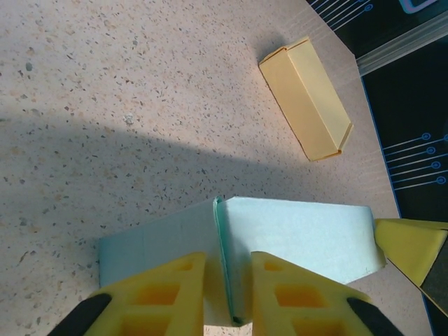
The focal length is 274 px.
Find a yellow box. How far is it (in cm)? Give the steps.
Location: (308, 98)
Edges: (280, 47), (335, 154)
Apparent span = √((335 − 280)² + (154 − 47)²) = 120 px
Real span ≈ 15.1 cm
Depth = focal length × real span / apparent span = 274 × 15.1 / 120 = 34.5 cm
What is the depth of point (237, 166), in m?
0.26
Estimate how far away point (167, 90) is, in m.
0.23
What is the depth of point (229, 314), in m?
0.08
